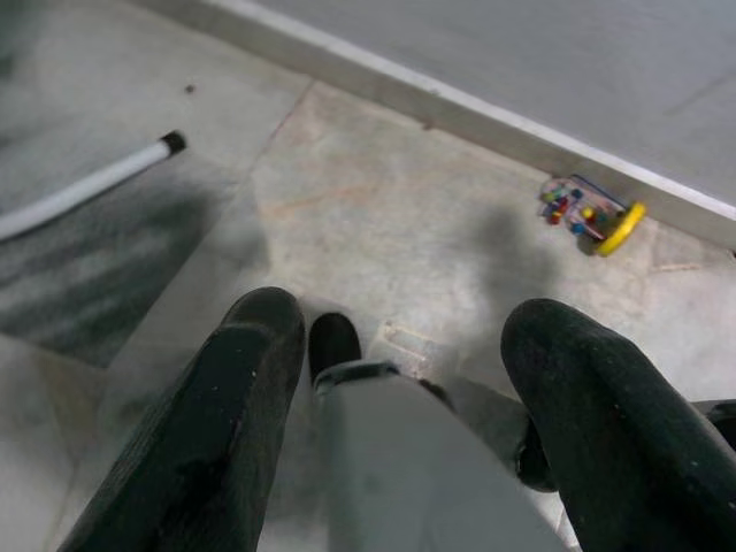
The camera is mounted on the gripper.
The grey stone floor located at (380, 220) lies at a distance from pixel (86, 406) of about four hundred sixty-one millimetres.
The picture puts pixel (344, 67) at a depth of six hundred forty-five millimetres.
Of pixel (268, 451) and pixel (81, 147), the one with the larger depth is pixel (81, 147).
Pixel (711, 64) lies at roughly four hundred twenty-six millimetres from the camera.
The distance between the lens and the grey stone floor located at (380, 220) is six hundred seventy-one millimetres.
Pixel (33, 242) is at a depth of six hundred thirty millimetres.
